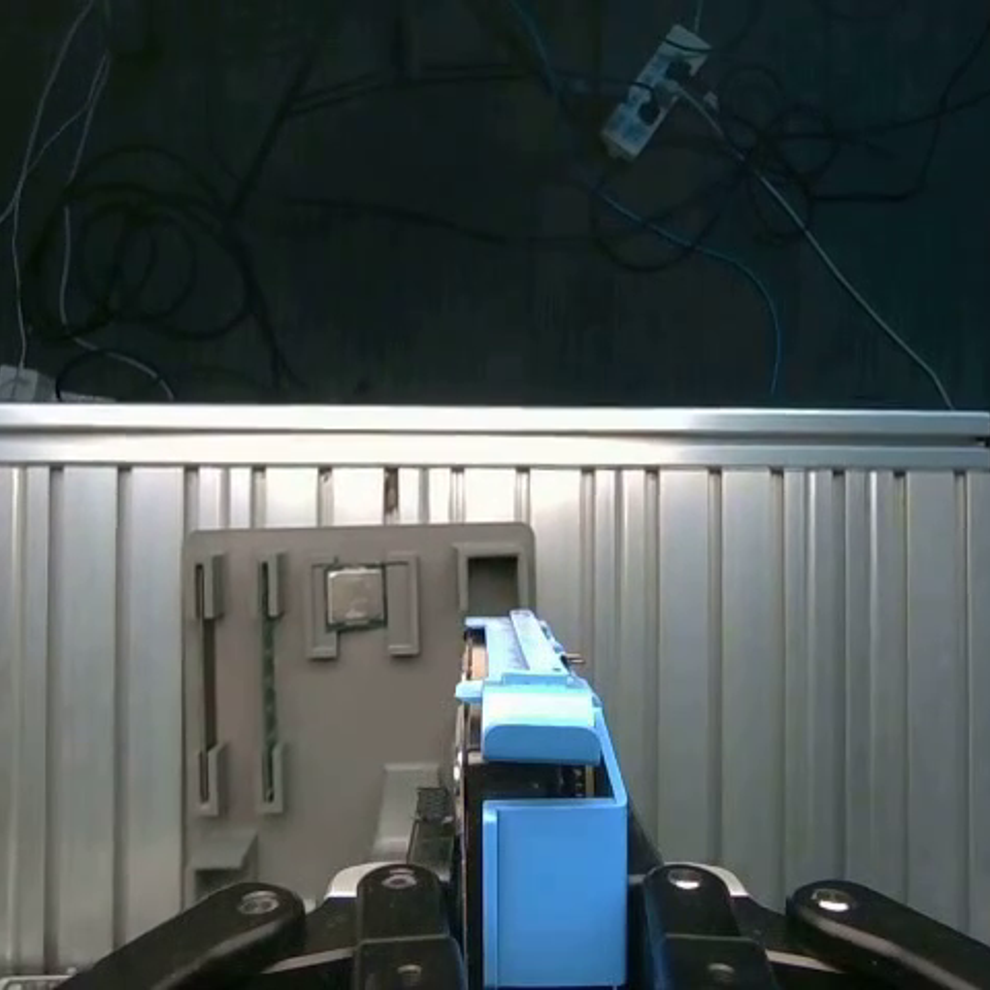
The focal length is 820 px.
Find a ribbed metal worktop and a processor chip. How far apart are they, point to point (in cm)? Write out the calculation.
Ribbed metal worktop: at (821, 663), depth ≈ 50.8 cm
Processor chip: at (364, 599), depth ≈ 47.7 cm
Gap across the image ≈ 28.5 cm
Depth gap = 50.8 - 47.7 = 3.1 cm
Distance = √(gap across the image² + depth gap²) = √(28.5² + 3.1²) = 28.7 cm
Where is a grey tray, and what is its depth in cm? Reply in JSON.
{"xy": [355, 700], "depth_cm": 48.1}
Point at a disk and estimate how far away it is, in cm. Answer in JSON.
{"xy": [541, 828], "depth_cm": 11.0}
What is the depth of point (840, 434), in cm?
51.0
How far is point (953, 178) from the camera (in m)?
1.39
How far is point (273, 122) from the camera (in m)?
1.32
